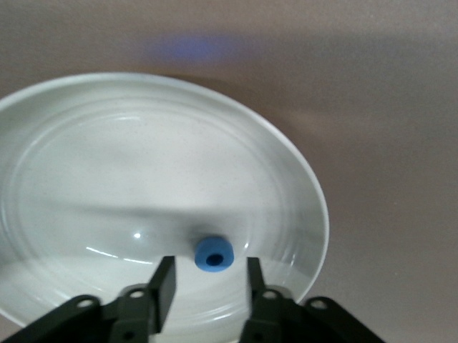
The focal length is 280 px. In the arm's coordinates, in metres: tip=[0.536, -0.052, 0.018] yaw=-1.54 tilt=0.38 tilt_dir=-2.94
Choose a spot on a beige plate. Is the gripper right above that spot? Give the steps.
Beige plate: pixel (64, 128)
Going straight down, the gripper lands at: (211, 258)
Gap right in the image: about -0.065 m
Gap up in the image: about 0.087 m
Image right, in the arm's axes = (cos(yaw), sin(yaw)) = (cos(-1.54), sin(-1.54)) = (0.031, -1.000)
Image up, in the arm's axes = (-sin(yaw), cos(yaw)) = (1.000, 0.031)
Move = gap right * image right + gap up * image up = -0.065 * (0.031, -1.000) + 0.087 * (1.000, 0.031) = (0.085, 0.068) m
New position = tip + move = (0.536, -0.052) + (0.085, 0.068) = (0.621, 0.016) m
Length of the move = sqrt(0.085^2 + 0.068^2) = 0.109 m
Lined up (within 0.02 m)? 0.109 >= 0.02, so no
